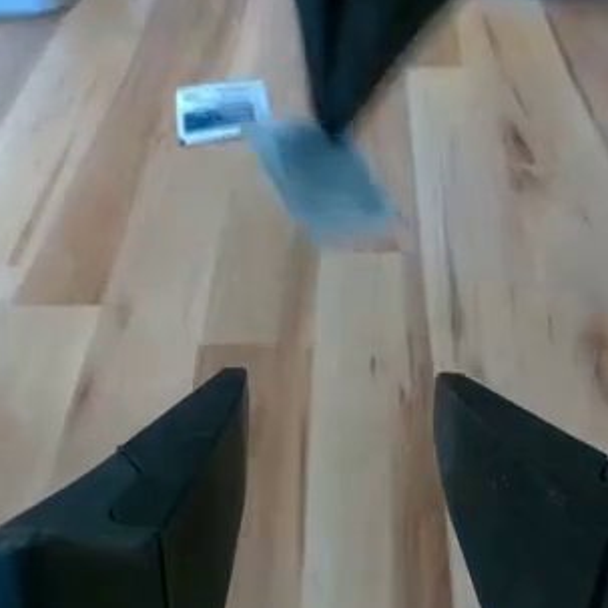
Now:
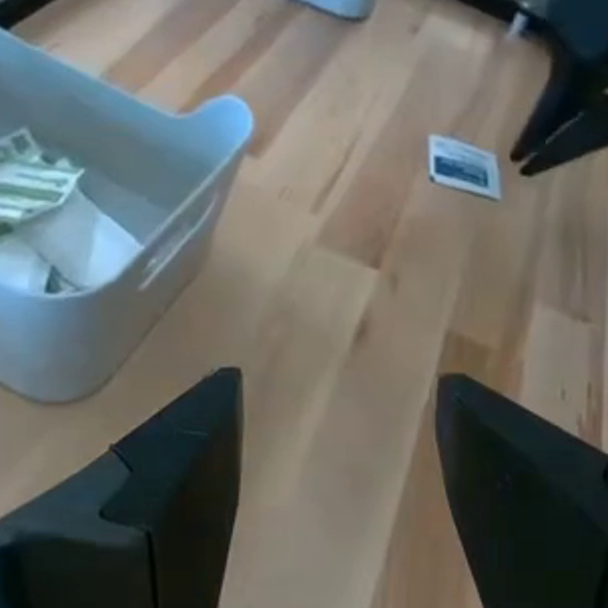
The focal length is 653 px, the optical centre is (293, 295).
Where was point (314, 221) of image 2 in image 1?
[12, 276]
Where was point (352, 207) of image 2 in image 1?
[64, 236]
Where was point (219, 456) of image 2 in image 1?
on the gripper
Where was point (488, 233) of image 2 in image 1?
[248, 191]
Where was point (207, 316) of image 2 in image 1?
out of view
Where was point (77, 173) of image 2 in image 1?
out of view
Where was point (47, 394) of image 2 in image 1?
out of view
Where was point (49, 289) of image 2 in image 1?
out of view
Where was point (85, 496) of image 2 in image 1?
on the gripper
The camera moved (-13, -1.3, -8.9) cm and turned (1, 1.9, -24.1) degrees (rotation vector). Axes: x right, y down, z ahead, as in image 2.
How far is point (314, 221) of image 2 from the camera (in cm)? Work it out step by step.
In image 1: (12, 276)
Lens distortion: small
With the camera's turn undone = (12, 276) rotated by (-1, -1.9, 24.1) degrees = (18, 168)
Parallax in x = 18 - 314 = -296 px
Pixels from centre = 18 - 293 = -275 px
Depth = (focal length · move right - pixels from centre · move ahead) / parallax = (653 · (-13) - (-275) · (-8.9)) / (-296) = (-8489 - 2447.5) / (-296) = -10936.5 / (-296) = 36.9 cm
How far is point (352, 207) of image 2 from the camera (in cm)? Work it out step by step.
In image 1: (64, 236)
Lens distortion: small
With the camera's turn undone = (64, 236) rotated by (-1, -1.9, 24.1) degrees = (83, 153)
Parallax in x = 83 - 352 = -269 px
Pixels from centre = 83 - 293 = -210 px
Depth = (focal length · move right - pixels from centre · move ahead) / parallax = (653 · (-13) - (-210) · (-8.9)) / (-269) = (-8489 - 1869) / (-269) = -10358 / (-269) = 38.5 cm
